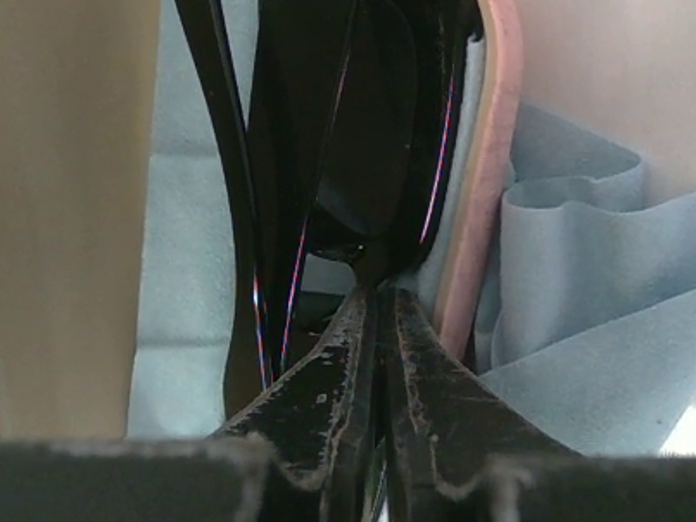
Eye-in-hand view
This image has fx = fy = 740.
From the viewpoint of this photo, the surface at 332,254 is 0.140 meters away.
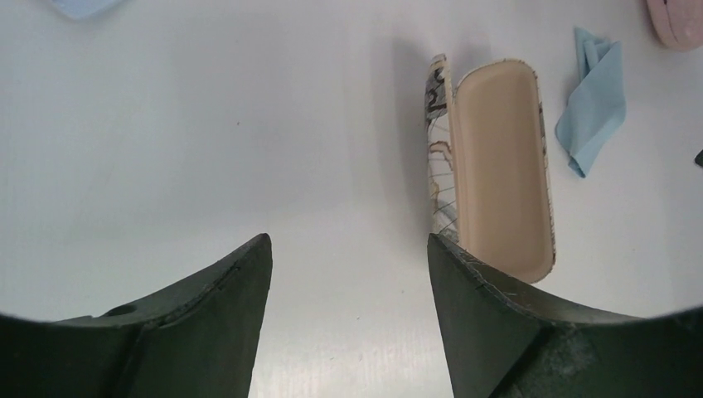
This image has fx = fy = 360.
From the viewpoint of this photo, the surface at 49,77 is 0.202 meters away.
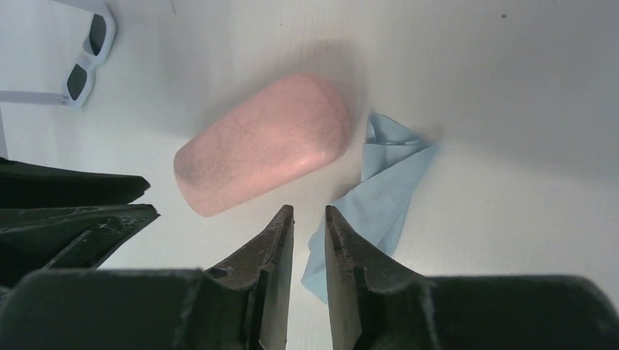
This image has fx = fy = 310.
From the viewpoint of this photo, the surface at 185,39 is 0.269 meters away.
